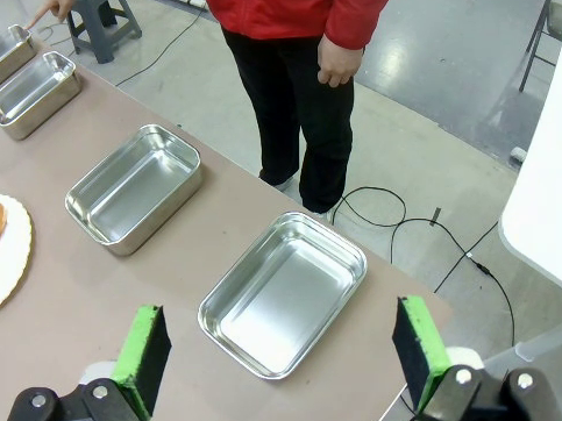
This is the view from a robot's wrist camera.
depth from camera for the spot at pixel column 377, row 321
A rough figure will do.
I'd estimate 19 inches.
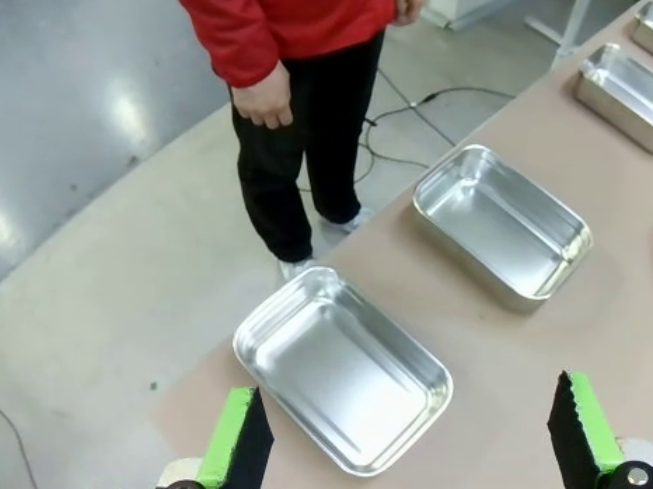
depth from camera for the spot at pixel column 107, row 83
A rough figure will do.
I'd estimate 81 inches.
